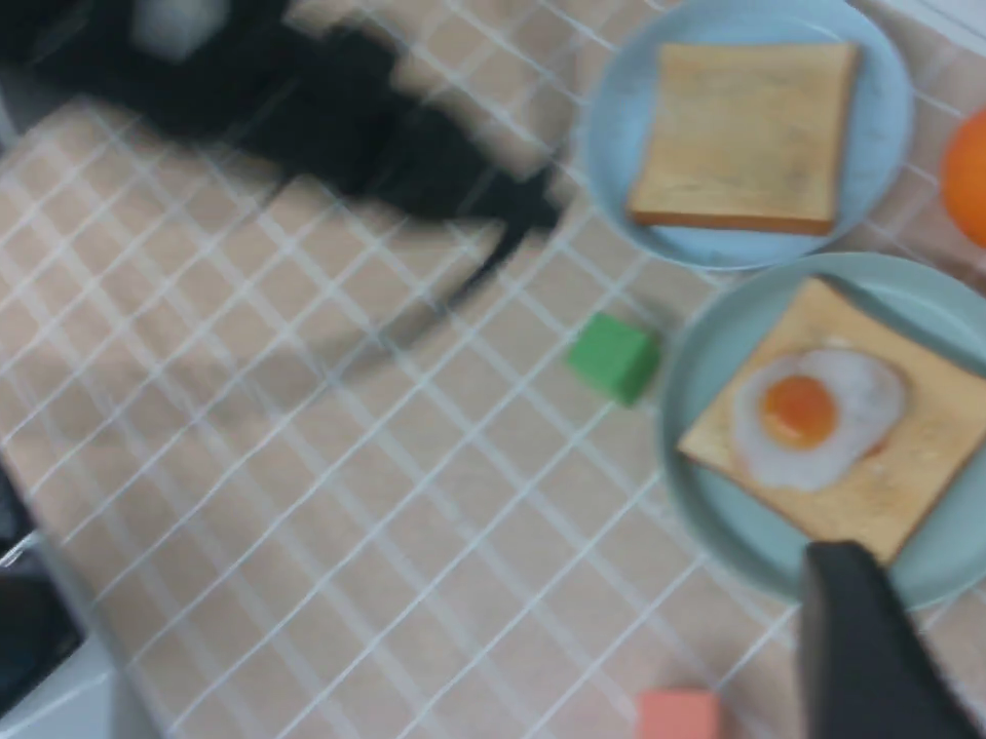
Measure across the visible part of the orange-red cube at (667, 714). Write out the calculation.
Actual size: about 3.6 cm
Opposite edges: (639, 714), (719, 714)
Size in the image = 719 - 639 = 80 px
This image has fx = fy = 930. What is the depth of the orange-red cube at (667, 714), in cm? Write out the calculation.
Depth = focal length * actual size / size in the image = 930 * 3.6 / 80 = 41.9 cm
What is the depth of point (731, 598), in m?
0.46
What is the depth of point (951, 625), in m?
0.43
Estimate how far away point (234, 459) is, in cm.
57.2
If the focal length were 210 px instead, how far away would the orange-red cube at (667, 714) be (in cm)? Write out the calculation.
Depth = focal length * actual size / size in the image = 210 * 3.6 / 80 = 9.4 cm
